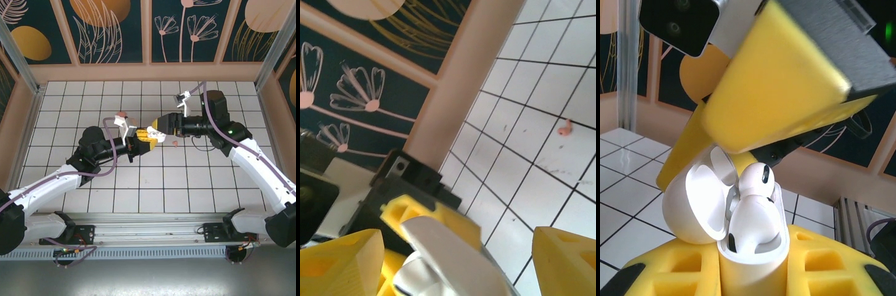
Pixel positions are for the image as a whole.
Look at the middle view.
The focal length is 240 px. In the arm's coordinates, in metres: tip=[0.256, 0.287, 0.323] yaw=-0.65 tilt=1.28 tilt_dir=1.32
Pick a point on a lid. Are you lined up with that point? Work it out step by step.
Lid: at (446, 252)
Spot straight below the gripper: (457, 240)
Error right in the picture ~ -0.001 m
Error up in the picture ~ -0.006 m
Picture right, in the arm's axes = (cos(yaw), sin(yaw)) = (cos(-0.65), sin(-0.65)) = (0.796, -0.605)
Picture up, in the arm's axes = (-sin(yaw), cos(yaw)) = (0.605, 0.796)
Move = error right * picture right + error up * picture up = -0.001 * (0.796, -0.605) + (-0.006) * (0.605, 0.796) = (-0.004, -0.004) m
Goal = tip + move = (0.256, 0.287) + (-0.004, -0.004) = (0.252, 0.283) m
Length of the move = sqrt((-0.004)**2 + (-0.004)**2) = 0.006 m
Lined up (within 0.02 m)? 0.006 < 0.02, so yes
